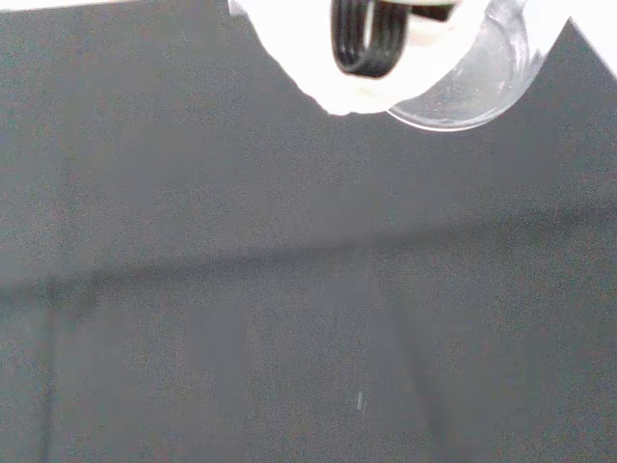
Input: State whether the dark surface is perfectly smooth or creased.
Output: Creased
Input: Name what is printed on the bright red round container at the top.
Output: The round container is clear, not red.
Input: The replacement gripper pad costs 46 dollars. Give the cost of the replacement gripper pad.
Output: 46 dollars
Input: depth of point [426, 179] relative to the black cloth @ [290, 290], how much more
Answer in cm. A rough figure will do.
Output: 7
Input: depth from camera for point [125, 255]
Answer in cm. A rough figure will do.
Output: 41
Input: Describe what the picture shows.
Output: A dark grey surface fills most of the view, with a clear round container at the top beside a white object that has a black ribbed part.
